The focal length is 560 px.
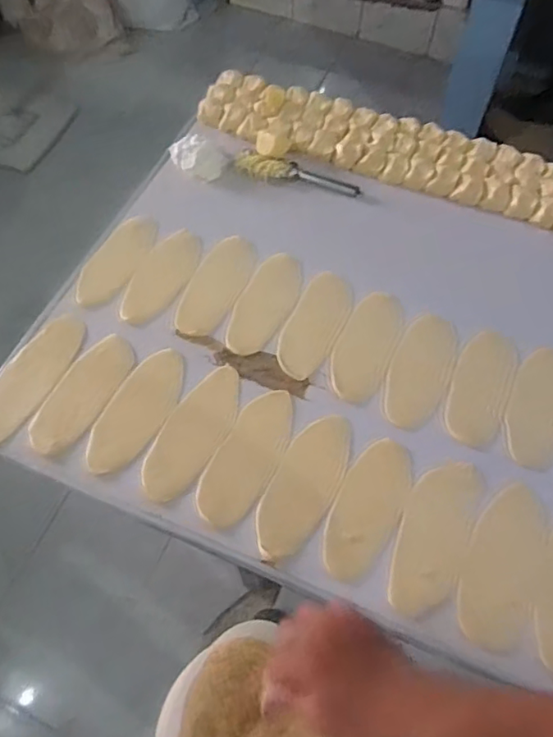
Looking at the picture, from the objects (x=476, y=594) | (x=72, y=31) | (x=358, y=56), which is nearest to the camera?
(x=476, y=594)

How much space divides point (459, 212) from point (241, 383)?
47.3 cm

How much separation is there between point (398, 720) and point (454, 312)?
28.83 inches

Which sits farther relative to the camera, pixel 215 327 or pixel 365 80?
pixel 365 80

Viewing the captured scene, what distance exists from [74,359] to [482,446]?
563mm

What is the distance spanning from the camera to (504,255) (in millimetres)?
943

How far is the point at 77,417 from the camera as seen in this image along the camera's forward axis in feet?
2.44

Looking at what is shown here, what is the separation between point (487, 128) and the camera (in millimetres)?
2222

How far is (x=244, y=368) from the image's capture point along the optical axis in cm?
77.9

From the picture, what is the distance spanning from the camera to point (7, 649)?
4.564ft

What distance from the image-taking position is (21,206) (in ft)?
7.31

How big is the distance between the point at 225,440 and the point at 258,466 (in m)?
0.06

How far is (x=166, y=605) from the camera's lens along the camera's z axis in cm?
141.8

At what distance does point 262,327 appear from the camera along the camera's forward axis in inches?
31.50

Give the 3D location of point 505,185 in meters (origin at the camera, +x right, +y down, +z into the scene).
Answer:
(0.368, -0.293, 0.904)

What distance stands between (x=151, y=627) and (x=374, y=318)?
104.0cm

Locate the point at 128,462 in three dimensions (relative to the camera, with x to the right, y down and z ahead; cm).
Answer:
(-18.6, 11.8, 70.6)

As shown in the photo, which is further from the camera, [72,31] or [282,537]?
[72,31]

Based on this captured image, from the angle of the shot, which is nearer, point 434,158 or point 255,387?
point 255,387

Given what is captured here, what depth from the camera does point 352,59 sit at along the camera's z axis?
207.2 cm

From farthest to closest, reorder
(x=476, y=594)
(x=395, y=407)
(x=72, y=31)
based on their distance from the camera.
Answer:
(x=72, y=31)
(x=395, y=407)
(x=476, y=594)

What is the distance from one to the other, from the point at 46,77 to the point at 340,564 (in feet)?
7.96

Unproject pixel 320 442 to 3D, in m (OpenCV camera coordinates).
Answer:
(0.056, 0.095, 0.720)
